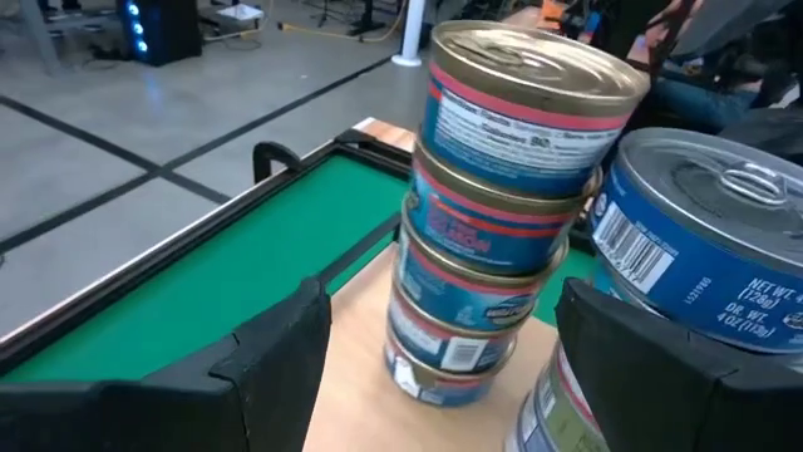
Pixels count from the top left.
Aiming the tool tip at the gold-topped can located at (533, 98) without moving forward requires 3.2 centimetres to the right and 5.1 centimetres up.
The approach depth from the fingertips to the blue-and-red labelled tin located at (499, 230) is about 5.8 centimetres.
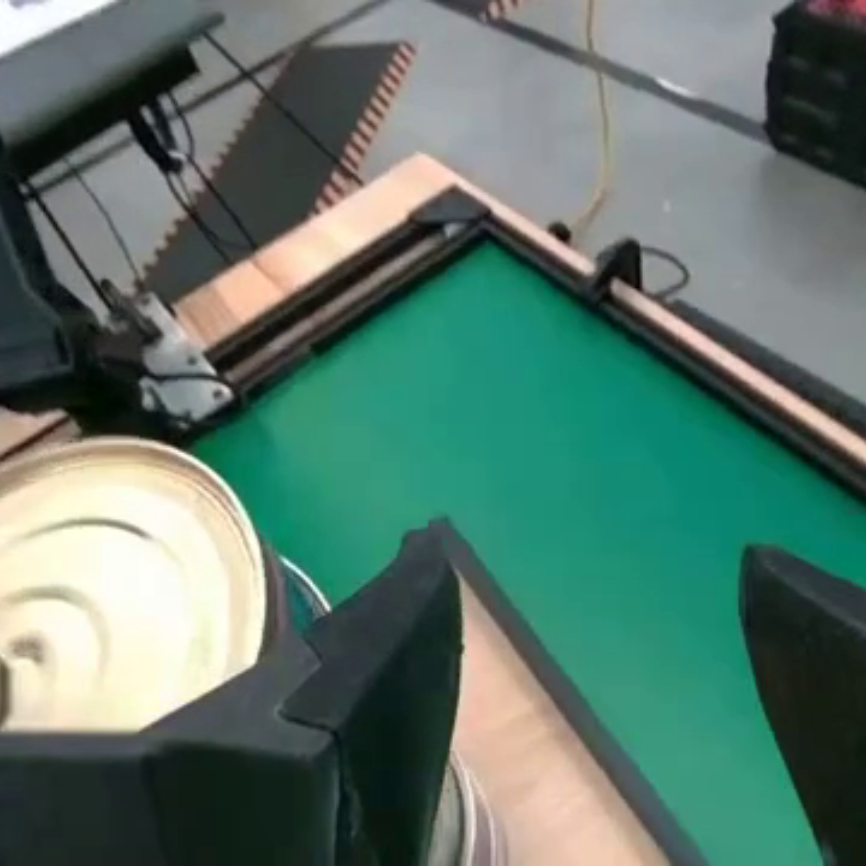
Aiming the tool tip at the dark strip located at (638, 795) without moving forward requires 2.8 centimetres to the right and 17.8 centimetres down.
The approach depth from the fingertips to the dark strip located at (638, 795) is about 13.6 centimetres.
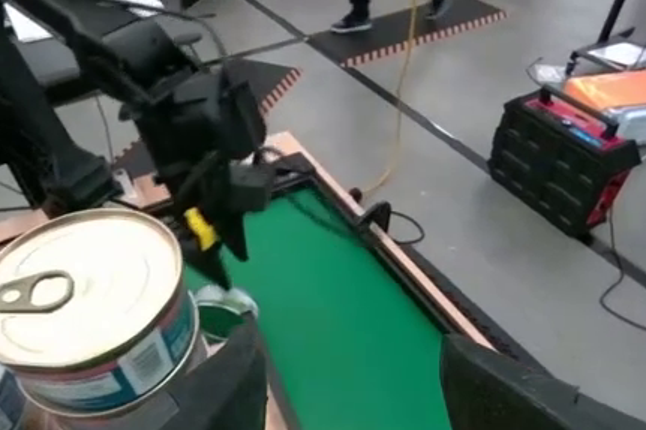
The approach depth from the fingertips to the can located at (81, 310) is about 8.2 centimetres.
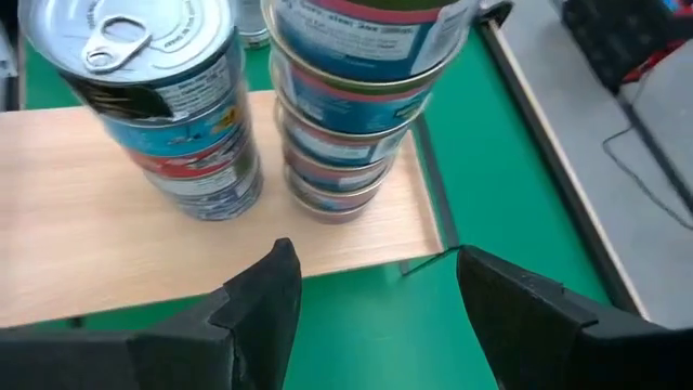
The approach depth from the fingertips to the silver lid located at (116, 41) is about 6.5 centimetres.
